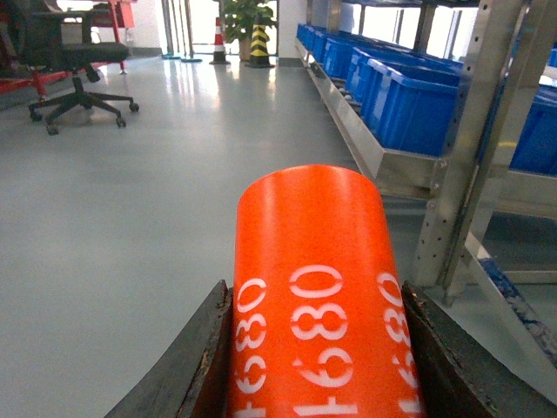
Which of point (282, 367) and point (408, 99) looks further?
point (408, 99)

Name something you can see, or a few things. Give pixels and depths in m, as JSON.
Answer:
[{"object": "capacitor", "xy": [313, 261], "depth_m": 0.078}]

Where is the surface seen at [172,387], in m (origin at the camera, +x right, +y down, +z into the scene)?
(-0.020, 0.031, 0.062)

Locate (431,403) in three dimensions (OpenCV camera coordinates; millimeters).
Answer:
(31, 40, 73)

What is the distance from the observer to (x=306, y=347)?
70 millimetres

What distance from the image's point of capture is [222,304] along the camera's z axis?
7.5 centimetres

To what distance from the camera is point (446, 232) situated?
82.7 centimetres

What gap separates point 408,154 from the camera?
0.792 metres

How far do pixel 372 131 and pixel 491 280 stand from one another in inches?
18.70

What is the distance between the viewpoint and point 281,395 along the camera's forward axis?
0.068m

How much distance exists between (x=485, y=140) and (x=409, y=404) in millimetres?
775

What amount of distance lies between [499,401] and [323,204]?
0.171 feet

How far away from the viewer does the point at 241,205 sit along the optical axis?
0.316 ft

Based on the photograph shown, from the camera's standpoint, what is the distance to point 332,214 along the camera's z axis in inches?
3.35

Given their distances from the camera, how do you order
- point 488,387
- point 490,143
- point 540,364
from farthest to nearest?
1. point 490,143
2. point 540,364
3. point 488,387

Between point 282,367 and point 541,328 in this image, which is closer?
point 282,367

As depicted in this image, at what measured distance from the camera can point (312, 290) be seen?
0.246ft

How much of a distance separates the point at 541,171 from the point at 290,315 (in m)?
1.029
